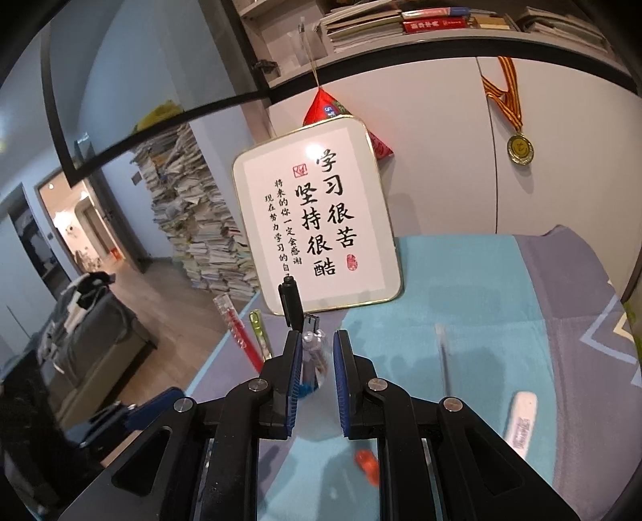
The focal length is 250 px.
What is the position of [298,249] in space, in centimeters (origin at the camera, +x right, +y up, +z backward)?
(-2.7, 3.1, -32.0)

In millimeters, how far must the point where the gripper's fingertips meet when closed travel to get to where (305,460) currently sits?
146

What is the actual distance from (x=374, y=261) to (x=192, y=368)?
3.698ft

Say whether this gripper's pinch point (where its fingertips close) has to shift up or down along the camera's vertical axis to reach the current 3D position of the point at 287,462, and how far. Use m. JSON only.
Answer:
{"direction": "down", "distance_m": 0.142}

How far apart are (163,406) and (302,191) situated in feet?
0.912

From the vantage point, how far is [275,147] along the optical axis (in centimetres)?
29.4

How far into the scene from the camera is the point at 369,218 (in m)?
0.287

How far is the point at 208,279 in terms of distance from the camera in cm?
143.1

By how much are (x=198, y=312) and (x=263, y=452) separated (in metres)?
1.408

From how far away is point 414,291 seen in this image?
30.6cm

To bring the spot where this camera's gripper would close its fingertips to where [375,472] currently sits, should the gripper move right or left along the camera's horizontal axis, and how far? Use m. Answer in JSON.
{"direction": "right", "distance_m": 0.045}

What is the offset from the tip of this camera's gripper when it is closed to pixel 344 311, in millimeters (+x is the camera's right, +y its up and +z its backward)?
(32, -13, -192)

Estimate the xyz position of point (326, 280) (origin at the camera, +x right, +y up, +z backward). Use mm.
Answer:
(9, -9, -320)

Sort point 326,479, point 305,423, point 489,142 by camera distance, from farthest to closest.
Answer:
1. point 489,142
2. point 305,423
3. point 326,479

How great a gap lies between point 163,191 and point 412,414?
140.3 cm

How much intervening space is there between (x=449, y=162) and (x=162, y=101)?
83.7cm

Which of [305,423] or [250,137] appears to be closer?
[305,423]

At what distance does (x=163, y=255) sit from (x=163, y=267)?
0.194m

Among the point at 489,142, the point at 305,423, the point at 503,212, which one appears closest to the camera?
the point at 305,423

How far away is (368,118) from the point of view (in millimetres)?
451

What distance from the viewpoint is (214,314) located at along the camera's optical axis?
52.85 inches

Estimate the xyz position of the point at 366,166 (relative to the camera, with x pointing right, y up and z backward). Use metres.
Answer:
(0.057, 0.128, -0.273)

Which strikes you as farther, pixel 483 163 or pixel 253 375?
pixel 483 163

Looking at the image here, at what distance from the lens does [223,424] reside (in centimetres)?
5.8

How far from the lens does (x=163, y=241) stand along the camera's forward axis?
220.8cm

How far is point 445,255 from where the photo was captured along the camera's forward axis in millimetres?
338
